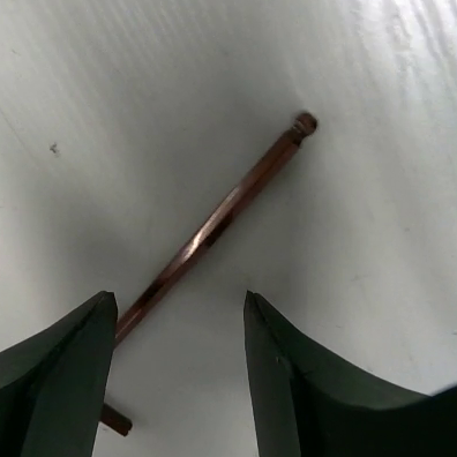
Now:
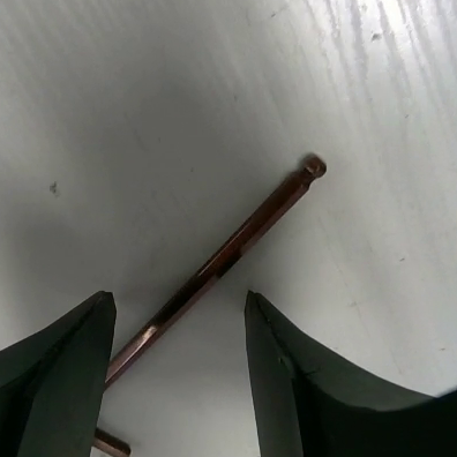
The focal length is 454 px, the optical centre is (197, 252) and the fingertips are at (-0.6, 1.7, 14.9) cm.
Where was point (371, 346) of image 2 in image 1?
[377, 326]
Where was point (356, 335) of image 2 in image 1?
[360, 312]
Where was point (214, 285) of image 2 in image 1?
[204, 255]
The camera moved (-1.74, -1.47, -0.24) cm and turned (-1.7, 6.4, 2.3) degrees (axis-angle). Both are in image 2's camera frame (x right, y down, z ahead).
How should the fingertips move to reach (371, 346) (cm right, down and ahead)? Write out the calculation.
In image 1: (377, 326)
Lens distortion: small
With the camera's turn undone = (377, 326) rotated by (1.7, -6.4, -2.3) degrees = (322, 304)
Shift in x = 322 - 371 = -49 px
Pixels from centre = 322 - 197 = 125 px
Depth = (focal length * move right - pixels from centre * move ahead) / shift = (454 * (-1.74) - 125 * (-0.24)) / (-49) = (-789.96 - (-30)) / (-49) = -759.96 / (-49) = 15.5 cm
Right of the camera = (x - centre x) * depth / focal length = (371 - 197) * 15.5 / 454 = 5.9 cm
Down from the camera = (y - centre y) * depth / focal length = (346 - 252) * 15.5 / 454 = 3.2 cm
Offset = (right, down, depth) - fingertips = (5.9, 3.2, 15.5) - (-0.6, 1.7, 14.9) = (6.5, 1.5, 0.6) cm
Would the fingertips close on that exact spot? no
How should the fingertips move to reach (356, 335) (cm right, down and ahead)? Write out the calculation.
In image 1: (360, 312)
Lens distortion: small
With the camera's turn undone = (360, 312) rotated by (1.7, -6.4, -2.3) degrees = (306, 291)
Shift in x = 306 - 356 = -50 px
Pixels from centre = 306 - 197 = 109 px
Depth = (focal length * move right - pixels from centre * move ahead) / shift = (454 * (-1.74) - 109 * (-0.24)) / (-50) = (-789.96 - (-26.16)) / (-50) = -763.8 / (-50) = 15.3 cm
Right of the camera = (x - centre x) * depth / focal length = (356 - 197) * 15.3 / 454 = 5.4 cm
Down from the camera = (y - centre y) * depth / focal length = (335 - 252) * 15.3 / 454 = 2.8 cm
Offset = (right, down, depth) - fingertips = (5.4, 2.8, 15.3) - (-0.6, 1.7, 14.9) = (6.0, 1.1, 0.4) cm
Would the fingertips close on that exact spot? no
